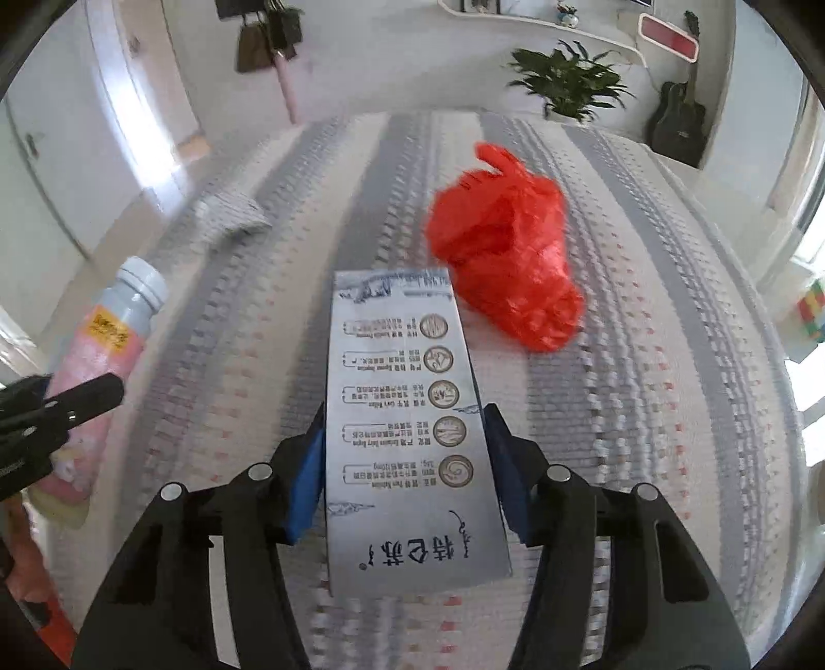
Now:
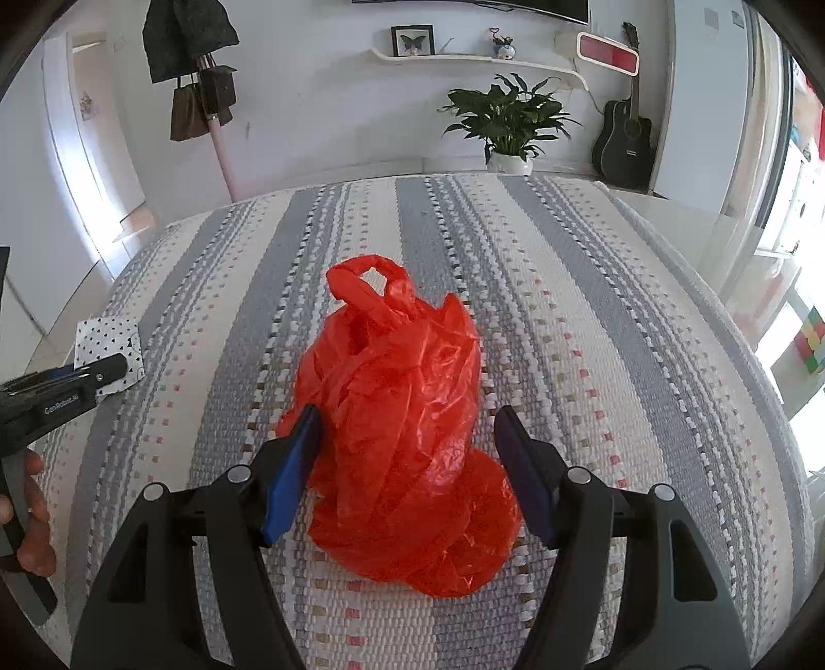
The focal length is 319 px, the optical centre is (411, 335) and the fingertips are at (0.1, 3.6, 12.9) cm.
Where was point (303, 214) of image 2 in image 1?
[403, 128]
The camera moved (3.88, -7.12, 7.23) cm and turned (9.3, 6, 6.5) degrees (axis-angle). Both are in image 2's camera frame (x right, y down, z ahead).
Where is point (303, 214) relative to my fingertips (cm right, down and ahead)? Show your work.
Match in image 1: (403, 128)
Lens distortion: too large to triangulate
Depth by eye ~ 30.4 cm
Right of the camera ~ -11.3 cm
Down from the camera ~ -12.7 cm
Offset = (right, down, depth) - fingertips = (-11.3, -12.7, 30.4) - (0.1, 3.6, 12.9) = (-11.4, -16.3, 17.5) cm
If I closed now, would that point be between the fingertips? no
